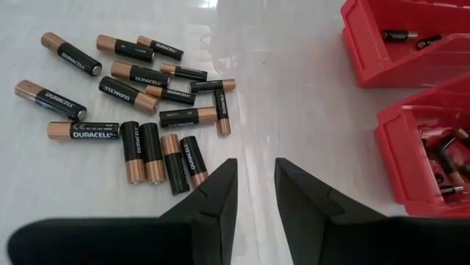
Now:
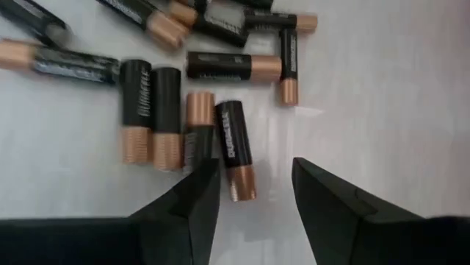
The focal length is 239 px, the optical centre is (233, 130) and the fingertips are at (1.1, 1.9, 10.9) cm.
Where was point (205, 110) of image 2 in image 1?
[173, 144]
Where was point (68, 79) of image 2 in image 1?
[90, 139]
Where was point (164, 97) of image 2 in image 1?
[149, 140]
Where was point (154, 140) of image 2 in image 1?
[147, 166]
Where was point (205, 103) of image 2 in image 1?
[172, 140]
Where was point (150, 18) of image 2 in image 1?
[136, 97]
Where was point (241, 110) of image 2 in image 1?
[195, 141]
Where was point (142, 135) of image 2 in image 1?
[139, 164]
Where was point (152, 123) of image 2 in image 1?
[144, 156]
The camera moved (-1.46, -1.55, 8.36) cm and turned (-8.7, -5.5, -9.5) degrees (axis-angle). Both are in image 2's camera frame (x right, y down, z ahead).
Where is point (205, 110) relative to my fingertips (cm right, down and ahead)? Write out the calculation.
Same point in image 1: (173, 144)
Lens distortion: small
Without the rotation = (173, 144) rotated by (8.7, 5.5, 9.5) degrees = (198, 100)
Shift in y = 100 - 110 = -10 px
Pixels from centre = 100 - 130 = -30 px
Depth = (focal length * move down - pixels from centre * move ahead) / shift = (239 * (-1.55) - (-30) * 8.36) / (-10) = (-370.45 - (-250.8)) / (-10) = -119.65 / (-10) = 12.0 cm
Right of the camera = (x - centre x) * depth / focal length = (205 - 233) * 12.0 / 239 = -1.4 cm
Down from the camera = (y - centre y) * depth / focal length = (110 - 130) * 12.0 / 239 = -1.0 cm
Offset = (right, down, depth) - fingertips = (-1.4, -1.0, 12.0) - (1.1, 1.9, 10.9) = (-2.5, -2.9, 1.1) cm
Between the fingers? no
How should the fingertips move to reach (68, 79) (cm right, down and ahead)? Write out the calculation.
Same point in image 1: (90, 139)
Lens distortion: small
Without the rotation = (90, 139) rotated by (8.7, 5.5, 9.5) degrees = (121, 82)
Shift in x = 121 - 68 = 53 px
Pixels from centre = 121 - 233 = -112 px
Depth = (focal length * move right - pixels from centre * move ahead) / shift = (239 * (-1.46) - (-112) * 8.36) / 53 = (-348.94 - (-936.32)) / 53 = 587.38 / 53 = 11.1 cm
Right of the camera = (x - centre x) * depth / focal length = (68 - 233) * 11.1 / 239 = -7.7 cm
Down from the camera = (y - centre y) * depth / focal length = (79 - 130) * 11.1 / 239 = -2.4 cm
Offset = (right, down, depth) - fingertips = (-7.7, -2.4, 11.1) - (1.1, 1.9, 10.9) = (-8.8, -4.3, 0.2) cm
Between the fingers? no
